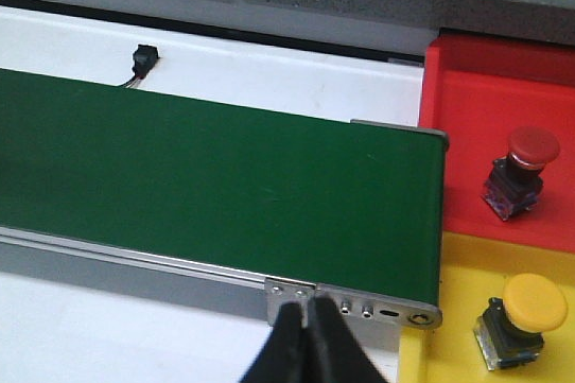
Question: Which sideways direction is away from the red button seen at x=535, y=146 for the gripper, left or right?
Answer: left

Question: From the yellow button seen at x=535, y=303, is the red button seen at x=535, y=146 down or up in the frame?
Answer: up

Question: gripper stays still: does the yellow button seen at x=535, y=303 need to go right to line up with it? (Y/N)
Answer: N

